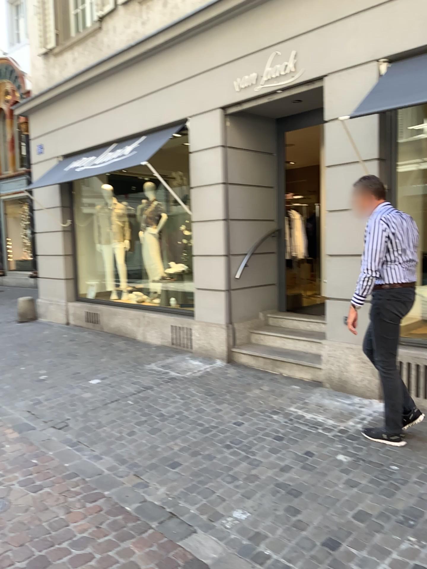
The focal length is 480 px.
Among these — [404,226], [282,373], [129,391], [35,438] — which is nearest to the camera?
[404,226]

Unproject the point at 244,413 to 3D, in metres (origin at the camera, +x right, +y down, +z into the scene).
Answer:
(0.25, 1.09, 3.97)

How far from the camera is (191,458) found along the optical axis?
326 cm

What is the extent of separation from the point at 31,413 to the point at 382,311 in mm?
3012

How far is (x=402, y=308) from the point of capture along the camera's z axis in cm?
313

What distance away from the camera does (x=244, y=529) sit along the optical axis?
248 cm

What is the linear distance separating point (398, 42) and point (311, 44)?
0.86 meters

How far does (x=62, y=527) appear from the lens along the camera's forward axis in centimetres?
251

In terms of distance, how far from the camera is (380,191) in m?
3.24

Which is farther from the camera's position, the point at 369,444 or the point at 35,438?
the point at 35,438

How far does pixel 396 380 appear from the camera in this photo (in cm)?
331

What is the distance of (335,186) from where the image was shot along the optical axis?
14.1 ft

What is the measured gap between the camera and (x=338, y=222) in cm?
433

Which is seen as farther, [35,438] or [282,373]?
[282,373]

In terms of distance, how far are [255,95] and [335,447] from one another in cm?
350

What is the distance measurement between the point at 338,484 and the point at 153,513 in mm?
1106

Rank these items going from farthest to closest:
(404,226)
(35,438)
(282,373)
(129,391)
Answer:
(282,373) → (129,391) → (35,438) → (404,226)

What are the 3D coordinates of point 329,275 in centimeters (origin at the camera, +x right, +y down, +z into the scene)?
(108, -7, 447)

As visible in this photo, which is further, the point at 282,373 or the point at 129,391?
the point at 282,373

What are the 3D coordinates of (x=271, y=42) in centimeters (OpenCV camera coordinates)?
(56, -239, 472)

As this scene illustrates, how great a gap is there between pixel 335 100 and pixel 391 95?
0.98m

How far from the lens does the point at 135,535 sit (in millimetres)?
2439

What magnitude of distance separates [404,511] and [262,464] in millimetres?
904
